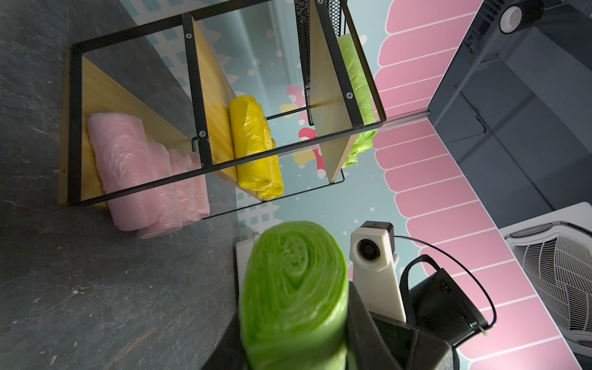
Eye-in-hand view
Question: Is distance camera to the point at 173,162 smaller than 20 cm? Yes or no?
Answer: No.

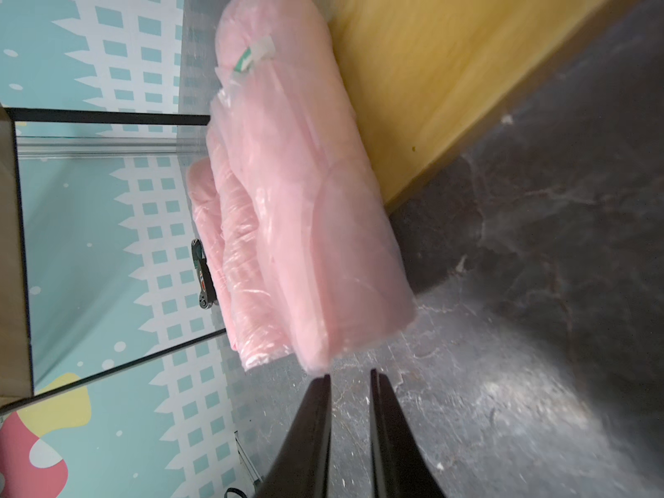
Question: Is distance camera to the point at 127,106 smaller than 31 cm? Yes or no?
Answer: No.

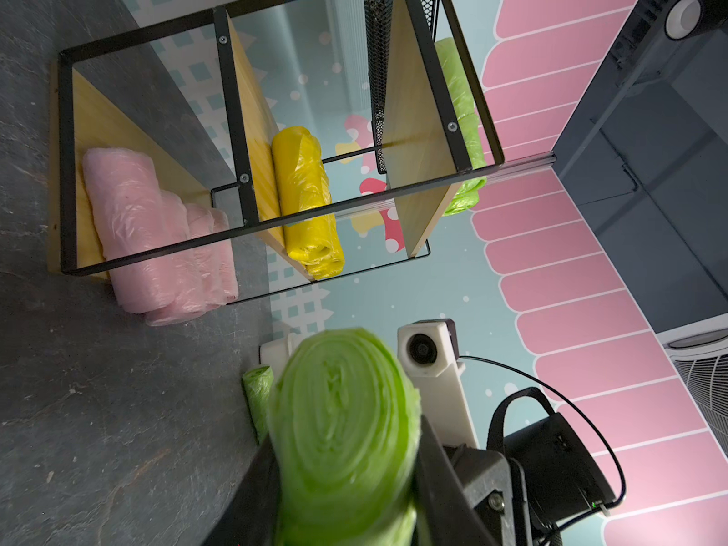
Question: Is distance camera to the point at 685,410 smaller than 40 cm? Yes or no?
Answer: No.

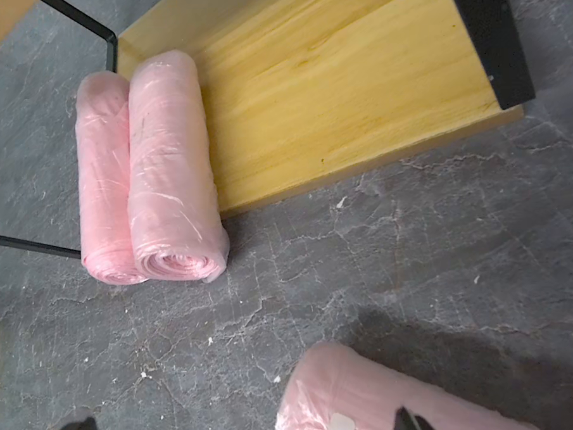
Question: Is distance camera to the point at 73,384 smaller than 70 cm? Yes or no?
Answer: Yes.

